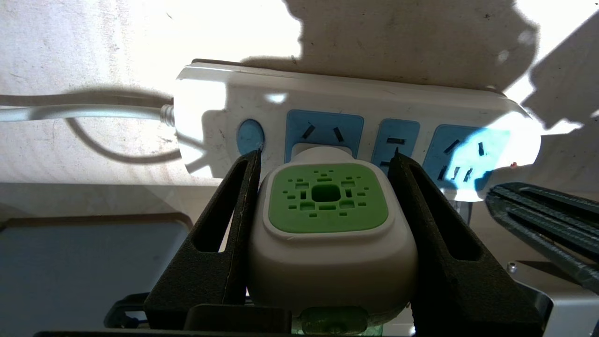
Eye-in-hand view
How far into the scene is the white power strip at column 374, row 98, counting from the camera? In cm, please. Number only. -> 13.1
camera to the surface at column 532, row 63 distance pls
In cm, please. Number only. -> 14.9
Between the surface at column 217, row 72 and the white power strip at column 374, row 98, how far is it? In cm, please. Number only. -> 7.0
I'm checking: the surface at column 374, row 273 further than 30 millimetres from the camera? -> yes
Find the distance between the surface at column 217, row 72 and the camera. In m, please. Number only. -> 0.137
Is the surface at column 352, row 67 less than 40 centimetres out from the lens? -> yes
